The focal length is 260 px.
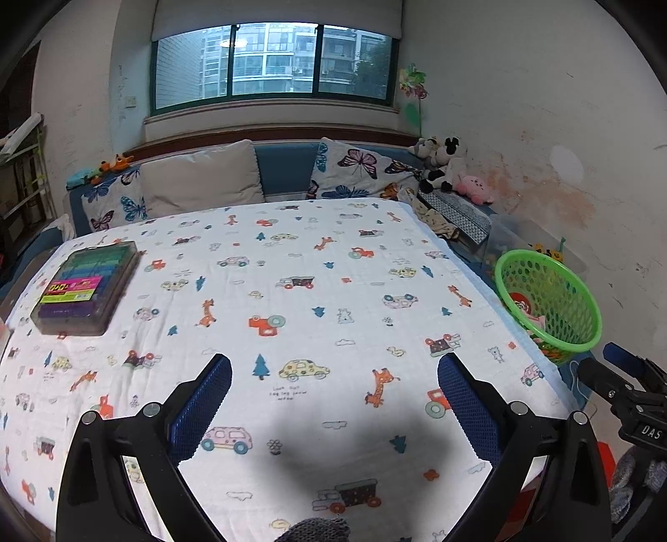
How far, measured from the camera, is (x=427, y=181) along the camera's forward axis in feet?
4.215

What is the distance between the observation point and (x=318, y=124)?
156.3 cm

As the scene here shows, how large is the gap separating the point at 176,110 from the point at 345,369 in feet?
6.984

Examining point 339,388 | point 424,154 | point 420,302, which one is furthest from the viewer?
point 424,154

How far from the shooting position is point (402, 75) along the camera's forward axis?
1160mm

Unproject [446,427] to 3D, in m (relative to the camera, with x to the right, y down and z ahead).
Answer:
(0.113, 0.142, 0.208)

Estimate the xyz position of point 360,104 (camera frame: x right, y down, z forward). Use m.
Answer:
(0.226, -1.435, 1.681)

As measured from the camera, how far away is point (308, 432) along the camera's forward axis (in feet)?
0.671

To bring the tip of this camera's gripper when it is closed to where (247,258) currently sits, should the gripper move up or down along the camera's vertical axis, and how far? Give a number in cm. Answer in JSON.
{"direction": "up", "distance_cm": 7.8}

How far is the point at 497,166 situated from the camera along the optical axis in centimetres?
102.5

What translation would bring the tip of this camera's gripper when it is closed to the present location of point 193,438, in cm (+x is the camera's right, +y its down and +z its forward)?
(-4.7, 1.7, -6.5)

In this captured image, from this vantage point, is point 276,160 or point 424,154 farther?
point 424,154

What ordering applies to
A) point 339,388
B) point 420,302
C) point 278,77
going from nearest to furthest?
point 339,388
point 420,302
point 278,77

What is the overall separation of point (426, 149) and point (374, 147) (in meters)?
0.309

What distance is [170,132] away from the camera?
1379 mm

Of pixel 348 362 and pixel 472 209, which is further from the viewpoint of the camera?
pixel 472 209

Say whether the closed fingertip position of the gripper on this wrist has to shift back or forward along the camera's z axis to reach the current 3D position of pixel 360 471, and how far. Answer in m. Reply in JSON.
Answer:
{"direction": "forward", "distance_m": 0.046}

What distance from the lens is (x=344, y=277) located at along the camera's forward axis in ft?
1.273

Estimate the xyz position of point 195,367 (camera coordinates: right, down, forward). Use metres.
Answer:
(-0.150, 0.091, 0.243)

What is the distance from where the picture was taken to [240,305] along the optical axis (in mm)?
324

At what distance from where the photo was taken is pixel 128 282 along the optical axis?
343 mm

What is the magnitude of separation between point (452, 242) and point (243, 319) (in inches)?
44.13

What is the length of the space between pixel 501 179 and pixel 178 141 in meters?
1.821

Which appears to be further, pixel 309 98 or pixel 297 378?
pixel 309 98

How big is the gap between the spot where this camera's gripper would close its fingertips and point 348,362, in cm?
14.9

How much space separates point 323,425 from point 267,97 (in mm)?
2107

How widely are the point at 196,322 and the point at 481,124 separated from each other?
1551mm
